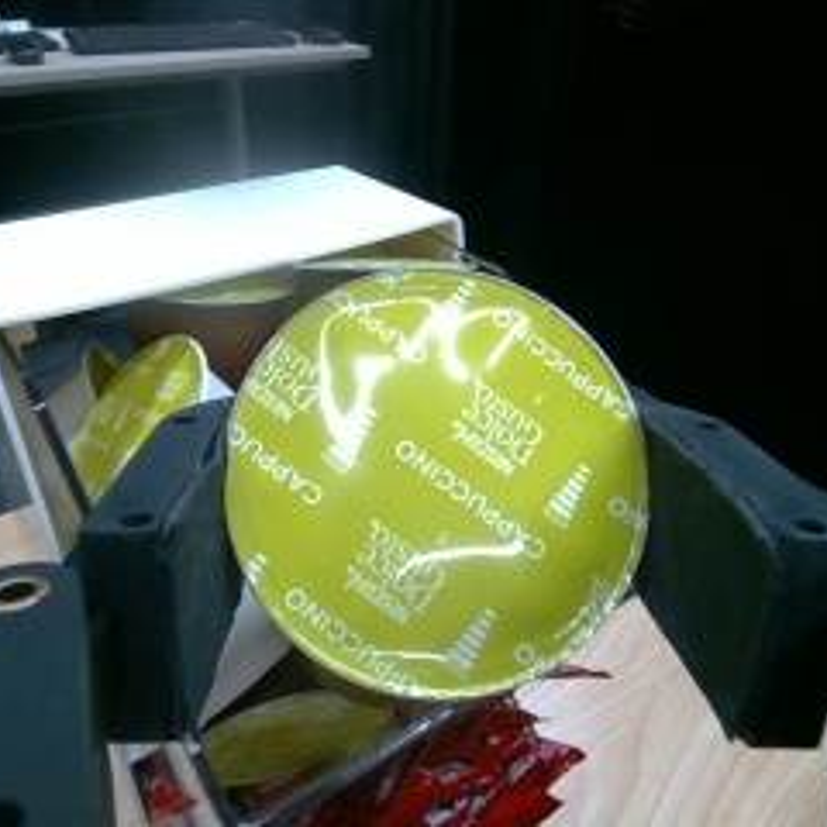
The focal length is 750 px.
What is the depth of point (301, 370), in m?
0.093
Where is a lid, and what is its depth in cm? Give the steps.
Pixel: (435, 473)
Opposite edges: (435, 270), (435, 697)
Size in pixels = 697 - 270 = 427 px
Physical size ≈ 5.2 cm
Distance from the camera = focal length × physical size / size in pixels = 750 × 5.2 / 427 = 9.1 cm
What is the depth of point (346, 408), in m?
0.092
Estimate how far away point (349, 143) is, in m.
1.827
